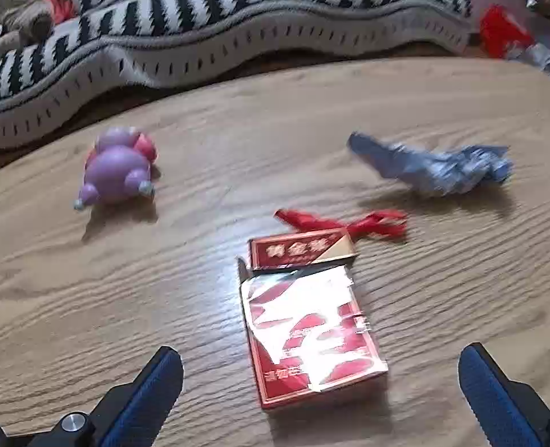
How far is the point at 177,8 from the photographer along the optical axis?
0.689 metres

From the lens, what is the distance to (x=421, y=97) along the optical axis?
13.74 inches

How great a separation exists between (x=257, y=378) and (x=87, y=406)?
0.337ft

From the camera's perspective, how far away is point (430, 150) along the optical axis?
27.9 centimetres

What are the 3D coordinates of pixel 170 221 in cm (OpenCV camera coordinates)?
(-7.4, -0.2, 24.1)

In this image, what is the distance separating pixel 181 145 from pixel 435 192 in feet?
0.712

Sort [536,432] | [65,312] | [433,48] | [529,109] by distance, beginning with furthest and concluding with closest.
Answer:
[433,48] → [529,109] → [65,312] → [536,432]

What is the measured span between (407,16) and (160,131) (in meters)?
0.825

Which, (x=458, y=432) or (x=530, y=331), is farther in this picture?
(x=530, y=331)

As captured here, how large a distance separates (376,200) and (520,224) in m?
0.115

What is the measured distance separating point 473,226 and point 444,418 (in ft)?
0.450

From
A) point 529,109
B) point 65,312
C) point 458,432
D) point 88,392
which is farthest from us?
point 529,109

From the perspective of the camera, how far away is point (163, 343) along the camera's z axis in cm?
17.8

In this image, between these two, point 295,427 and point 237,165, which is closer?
point 295,427

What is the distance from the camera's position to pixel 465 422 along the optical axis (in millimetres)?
132

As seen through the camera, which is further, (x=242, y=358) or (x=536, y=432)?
(x=242, y=358)

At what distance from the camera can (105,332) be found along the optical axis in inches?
7.24

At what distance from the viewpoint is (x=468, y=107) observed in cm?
33.8

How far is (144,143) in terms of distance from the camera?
266 millimetres

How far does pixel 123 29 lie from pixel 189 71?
0.638 feet

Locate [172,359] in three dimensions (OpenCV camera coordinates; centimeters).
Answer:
(-3.5, 4.3, 10.5)

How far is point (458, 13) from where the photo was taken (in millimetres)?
833

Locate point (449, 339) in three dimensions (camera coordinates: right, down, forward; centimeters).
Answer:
(9.3, 6.2, 16.5)
